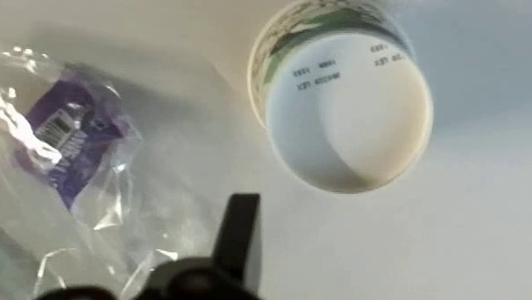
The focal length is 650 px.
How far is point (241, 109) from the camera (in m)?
0.352
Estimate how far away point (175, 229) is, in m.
0.363
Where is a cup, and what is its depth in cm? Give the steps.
Pixel: (338, 83)
Edge pixels: (267, 130), (414, 56)
Span in pixels = sqrt((414 - 267)^2 + (130 - 56)^2) = 165 px
Actual span: about 6.0 cm
Distance = focal length * actual span / span in pixels = 650 * 6.0 / 165 = 23.6 cm
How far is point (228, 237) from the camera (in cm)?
13.2
